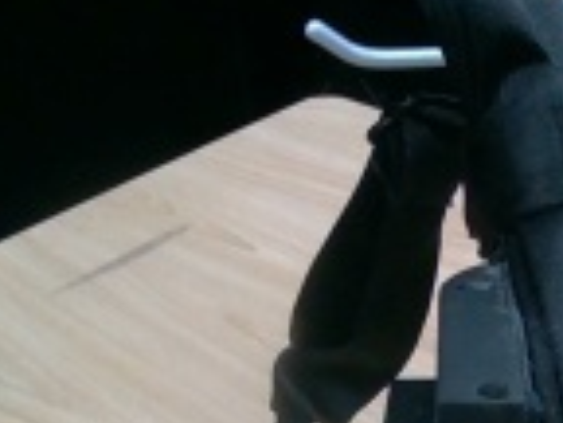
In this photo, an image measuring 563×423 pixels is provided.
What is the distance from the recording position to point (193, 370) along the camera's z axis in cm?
42.5

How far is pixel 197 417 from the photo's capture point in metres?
0.40

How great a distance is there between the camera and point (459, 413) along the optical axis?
2.87 inches

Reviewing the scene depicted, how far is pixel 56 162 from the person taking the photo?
4.066ft

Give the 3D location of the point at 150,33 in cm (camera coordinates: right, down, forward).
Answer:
(-17.2, -24.6, 129.8)

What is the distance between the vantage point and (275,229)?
0.53 meters

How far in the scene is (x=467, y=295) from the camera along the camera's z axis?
9.1cm

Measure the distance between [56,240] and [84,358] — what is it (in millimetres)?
119

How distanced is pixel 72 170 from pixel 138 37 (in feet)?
0.68

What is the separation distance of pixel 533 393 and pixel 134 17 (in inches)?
49.20

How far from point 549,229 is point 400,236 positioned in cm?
1.8

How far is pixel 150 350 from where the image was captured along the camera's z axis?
0.44m

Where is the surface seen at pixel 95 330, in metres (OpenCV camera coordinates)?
(-0.091, 0.062, 0.464)

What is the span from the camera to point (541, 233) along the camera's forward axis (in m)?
0.09

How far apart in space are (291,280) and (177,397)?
0.10 meters

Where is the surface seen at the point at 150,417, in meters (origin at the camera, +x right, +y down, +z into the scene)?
(-0.057, 0.094, 0.402)

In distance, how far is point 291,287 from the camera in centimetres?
47.5
